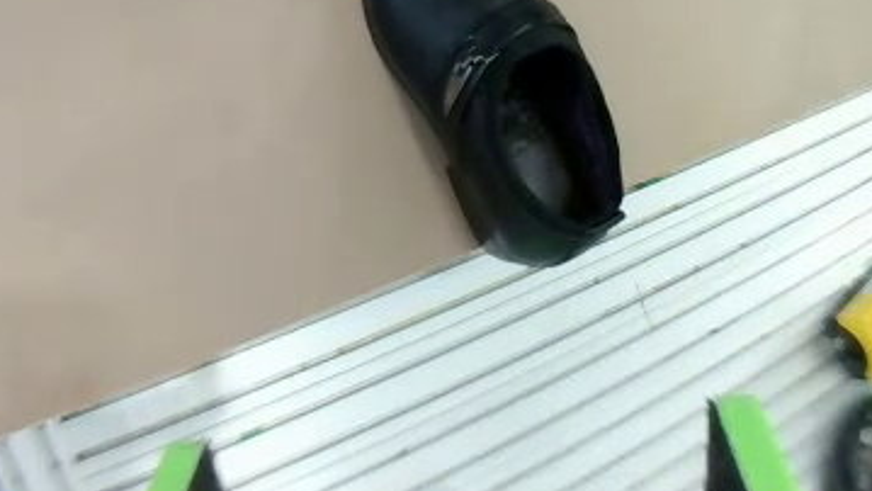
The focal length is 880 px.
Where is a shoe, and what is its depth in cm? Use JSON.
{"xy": [484, 59], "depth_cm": 46.4}
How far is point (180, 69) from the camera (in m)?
0.479
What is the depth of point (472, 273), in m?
0.691
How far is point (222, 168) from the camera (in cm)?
48.3
